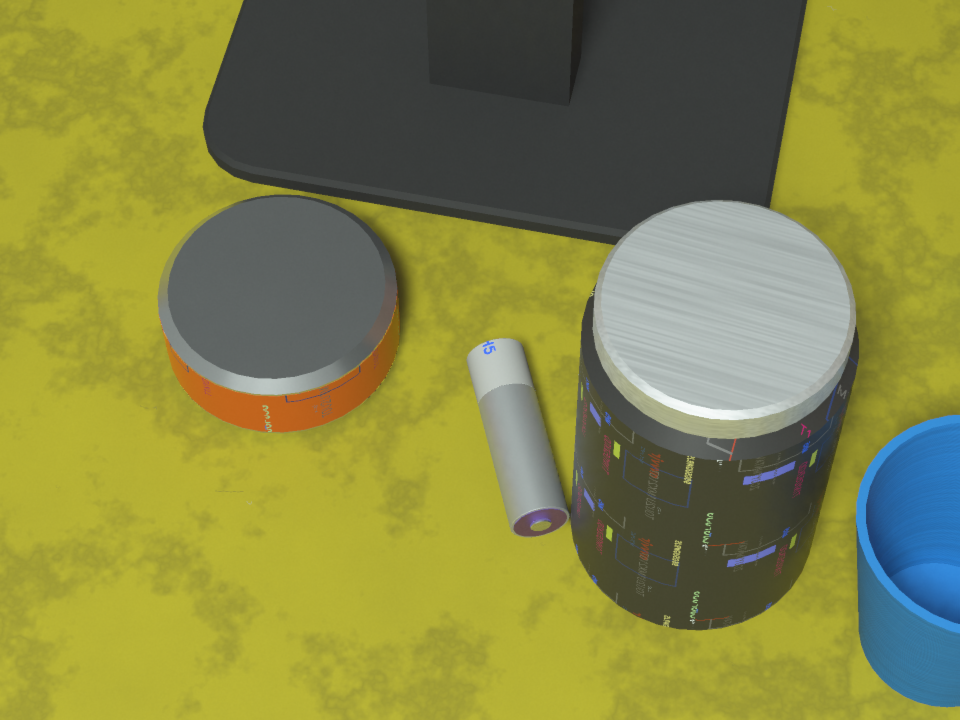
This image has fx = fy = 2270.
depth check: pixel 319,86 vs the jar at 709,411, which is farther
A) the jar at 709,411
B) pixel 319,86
B
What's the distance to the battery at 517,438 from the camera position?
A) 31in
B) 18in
A
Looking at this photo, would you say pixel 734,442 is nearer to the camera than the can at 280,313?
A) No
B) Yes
B
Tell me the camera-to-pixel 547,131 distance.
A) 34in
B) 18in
A
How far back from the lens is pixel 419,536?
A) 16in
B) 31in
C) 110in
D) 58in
B
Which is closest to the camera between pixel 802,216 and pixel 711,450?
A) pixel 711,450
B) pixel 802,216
A
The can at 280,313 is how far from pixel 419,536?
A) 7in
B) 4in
B
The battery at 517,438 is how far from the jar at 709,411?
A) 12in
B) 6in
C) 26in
B
